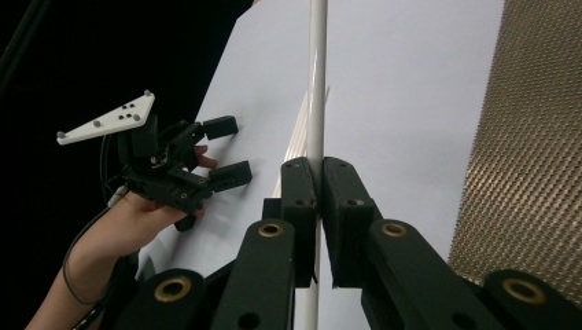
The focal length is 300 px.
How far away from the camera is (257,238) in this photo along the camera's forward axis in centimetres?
6.7

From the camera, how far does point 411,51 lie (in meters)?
0.197

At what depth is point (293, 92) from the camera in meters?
0.302

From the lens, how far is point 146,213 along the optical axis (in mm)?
326

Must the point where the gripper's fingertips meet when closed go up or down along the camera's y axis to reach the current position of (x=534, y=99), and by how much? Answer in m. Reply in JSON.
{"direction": "up", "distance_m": 0.035}

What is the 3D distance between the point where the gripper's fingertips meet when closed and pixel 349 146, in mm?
106

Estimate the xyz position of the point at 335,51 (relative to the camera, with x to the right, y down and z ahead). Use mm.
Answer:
(41, -102, 269)

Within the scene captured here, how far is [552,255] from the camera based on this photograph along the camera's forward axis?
0.351 feet

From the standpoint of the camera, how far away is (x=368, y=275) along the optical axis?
0.073 m

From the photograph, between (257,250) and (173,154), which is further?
(173,154)

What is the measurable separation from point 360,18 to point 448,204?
0.608ft

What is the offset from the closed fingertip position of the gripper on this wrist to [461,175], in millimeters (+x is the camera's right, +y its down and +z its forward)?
(74, -1, 31)

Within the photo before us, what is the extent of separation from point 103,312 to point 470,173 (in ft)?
1.362

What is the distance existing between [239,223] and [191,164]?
12.0 cm

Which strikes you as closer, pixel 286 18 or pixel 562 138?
pixel 562 138

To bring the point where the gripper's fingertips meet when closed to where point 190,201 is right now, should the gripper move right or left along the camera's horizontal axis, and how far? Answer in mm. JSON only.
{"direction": "left", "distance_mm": 100}

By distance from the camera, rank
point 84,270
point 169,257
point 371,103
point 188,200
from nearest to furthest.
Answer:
point 371,103
point 188,200
point 84,270
point 169,257

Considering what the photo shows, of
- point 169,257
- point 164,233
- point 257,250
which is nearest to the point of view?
point 257,250

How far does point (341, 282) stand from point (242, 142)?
29.2 centimetres

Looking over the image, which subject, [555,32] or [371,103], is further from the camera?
[371,103]

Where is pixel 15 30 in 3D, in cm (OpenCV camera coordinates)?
(-78.2, -38.1, 84.8)

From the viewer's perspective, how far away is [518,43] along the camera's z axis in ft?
0.475

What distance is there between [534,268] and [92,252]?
0.370 m

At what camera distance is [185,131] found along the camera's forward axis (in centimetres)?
35.2

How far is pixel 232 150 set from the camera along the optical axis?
1.217 ft

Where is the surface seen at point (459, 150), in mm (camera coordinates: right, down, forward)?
(85, -7, 149)

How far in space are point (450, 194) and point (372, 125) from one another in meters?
0.074
